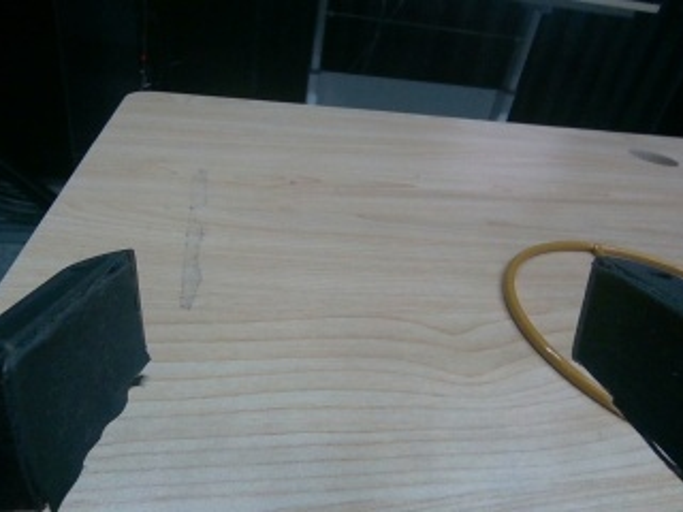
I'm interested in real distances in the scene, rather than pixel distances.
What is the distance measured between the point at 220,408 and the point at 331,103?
1.702 m

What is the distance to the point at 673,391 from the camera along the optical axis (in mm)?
73

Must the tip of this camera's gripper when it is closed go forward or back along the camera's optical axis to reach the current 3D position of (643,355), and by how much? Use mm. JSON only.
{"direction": "back", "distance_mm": 35}

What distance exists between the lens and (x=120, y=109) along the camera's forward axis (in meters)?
0.406

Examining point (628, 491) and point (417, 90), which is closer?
point (628, 491)

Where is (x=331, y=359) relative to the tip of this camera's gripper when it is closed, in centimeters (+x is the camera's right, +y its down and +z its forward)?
(-0.7, 3.5, 7.6)

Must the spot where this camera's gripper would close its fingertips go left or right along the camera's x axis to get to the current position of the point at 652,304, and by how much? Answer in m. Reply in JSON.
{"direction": "right", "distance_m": 0.047}

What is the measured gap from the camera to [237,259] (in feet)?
0.785

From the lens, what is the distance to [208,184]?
0.307 meters

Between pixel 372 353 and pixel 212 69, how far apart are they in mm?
1697

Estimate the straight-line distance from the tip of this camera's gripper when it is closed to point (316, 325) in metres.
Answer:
0.096

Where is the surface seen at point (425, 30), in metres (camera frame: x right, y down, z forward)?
(0.305, -0.822, 1.704)

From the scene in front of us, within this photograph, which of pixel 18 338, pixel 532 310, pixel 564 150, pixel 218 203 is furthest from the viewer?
pixel 564 150

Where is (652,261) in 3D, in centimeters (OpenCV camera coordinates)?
(19.8, 0.3, 30.6)

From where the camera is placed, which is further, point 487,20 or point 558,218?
point 487,20

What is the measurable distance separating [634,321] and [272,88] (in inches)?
64.62

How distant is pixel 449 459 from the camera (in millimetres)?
159

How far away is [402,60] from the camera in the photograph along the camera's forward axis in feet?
5.722

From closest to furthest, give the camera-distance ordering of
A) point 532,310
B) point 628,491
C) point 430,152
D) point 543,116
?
point 628,491, point 532,310, point 430,152, point 543,116

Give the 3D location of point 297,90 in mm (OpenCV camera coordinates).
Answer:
(-159, -594, 1657)

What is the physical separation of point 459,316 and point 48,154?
1.310m

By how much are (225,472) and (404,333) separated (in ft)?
0.326

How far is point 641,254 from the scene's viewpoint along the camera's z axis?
12.30 inches

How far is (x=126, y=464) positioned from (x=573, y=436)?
157 millimetres

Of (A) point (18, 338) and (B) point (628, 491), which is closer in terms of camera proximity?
(A) point (18, 338)

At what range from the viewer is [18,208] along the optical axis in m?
1.257

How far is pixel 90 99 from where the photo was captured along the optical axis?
3.886ft
